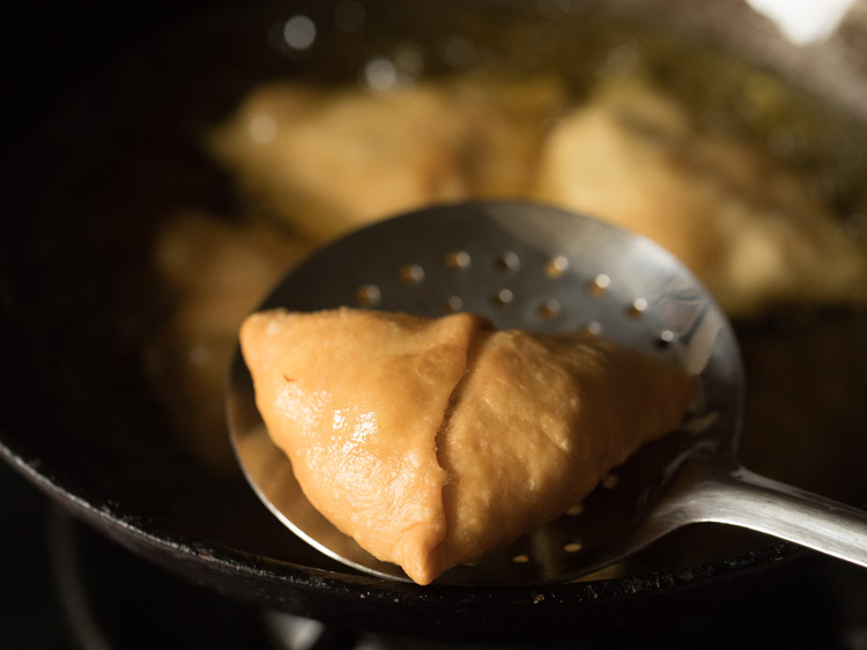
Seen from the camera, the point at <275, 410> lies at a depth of 27.7 cm.
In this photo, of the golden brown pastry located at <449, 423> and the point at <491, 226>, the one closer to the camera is the golden brown pastry located at <449, 423>.
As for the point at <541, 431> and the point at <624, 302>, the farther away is the point at <624, 302>.
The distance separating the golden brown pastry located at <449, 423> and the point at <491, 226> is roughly 8.9 cm.
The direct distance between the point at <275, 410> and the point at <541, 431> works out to 5.9 cm.
